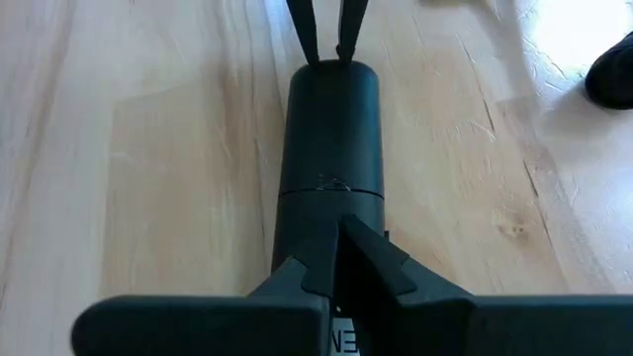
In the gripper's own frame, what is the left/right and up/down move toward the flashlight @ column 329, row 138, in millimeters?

Shift 5 mm to the left and 28 mm up.

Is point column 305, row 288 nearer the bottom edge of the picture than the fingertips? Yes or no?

Yes.

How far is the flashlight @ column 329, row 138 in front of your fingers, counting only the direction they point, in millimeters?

Still 22 mm.

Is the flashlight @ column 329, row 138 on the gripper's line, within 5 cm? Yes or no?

yes

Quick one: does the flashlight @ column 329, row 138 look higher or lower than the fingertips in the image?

In the image, the flashlight @ column 329, row 138 appears higher than the fingertips.

